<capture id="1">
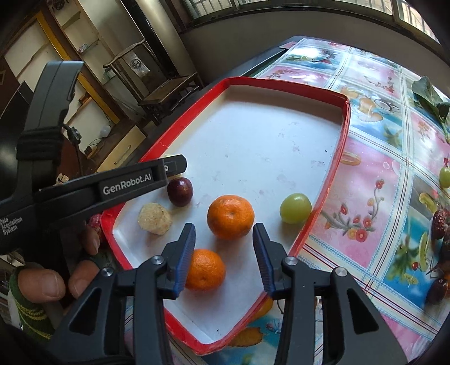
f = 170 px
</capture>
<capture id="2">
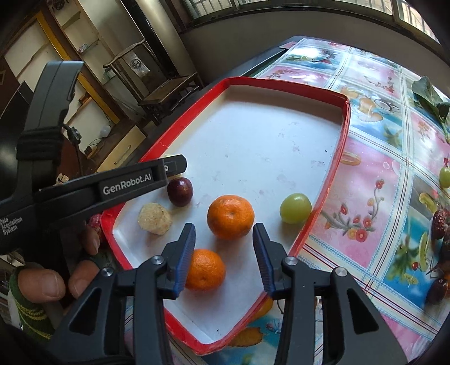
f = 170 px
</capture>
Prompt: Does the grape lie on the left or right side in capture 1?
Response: right

